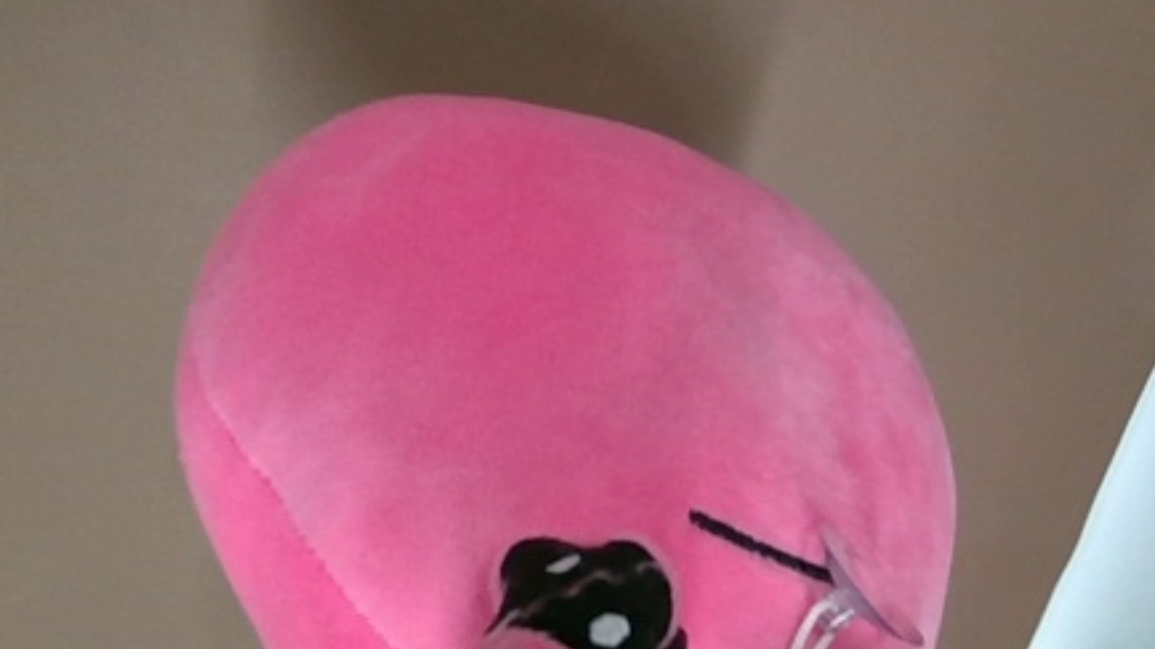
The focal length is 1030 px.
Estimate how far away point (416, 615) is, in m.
0.171
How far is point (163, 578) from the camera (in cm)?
48.4
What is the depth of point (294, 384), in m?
0.197
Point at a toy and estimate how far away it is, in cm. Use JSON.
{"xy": [520, 360], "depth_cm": 19.9}
